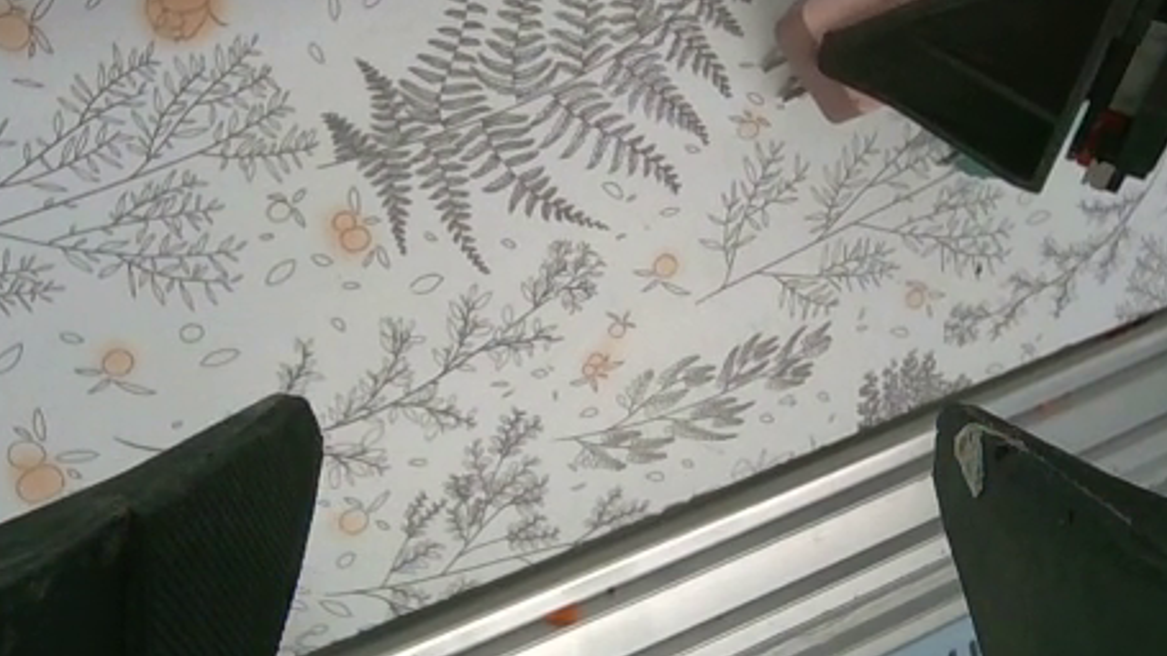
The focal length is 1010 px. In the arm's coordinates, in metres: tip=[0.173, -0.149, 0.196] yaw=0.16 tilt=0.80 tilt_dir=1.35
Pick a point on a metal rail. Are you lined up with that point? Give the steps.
Metal rail: pixel (829, 549)
Going straight down, the gripper lands at: (420, 277)
Offset right in the image ~ 0.159 m
Offset up in the image ~ -0.118 m
Image right, in the arm's axes = (cos(yaw), sin(yaw)) = (cos(0.16), sin(0.16)) = (0.987, 0.159)
Image up, in the arm's axes = (-sin(yaw), cos(yaw)) = (-0.159, 0.987)
Move = offset right * image right + offset up * image up = 0.159 * (0.987, 0.159) + (-0.118) * (-0.159, 0.987) = (0.176, -0.091) m
Target = tip + move = (0.173, -0.149) + (0.176, -0.091) = (0.349, -0.240) m
Length of the move = sqrt(0.176**2 + (-0.091)**2) = 0.198 m
Lined up (within 0.02 m)? 0.198 >= 0.02, so no
